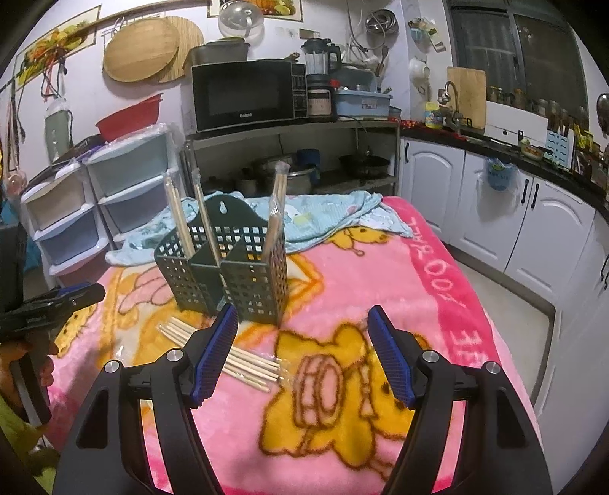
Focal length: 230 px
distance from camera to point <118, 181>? 60.9 centimetres
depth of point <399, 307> 30.6 centimetres
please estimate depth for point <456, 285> 33.5 centimetres
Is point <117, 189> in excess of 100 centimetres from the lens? No
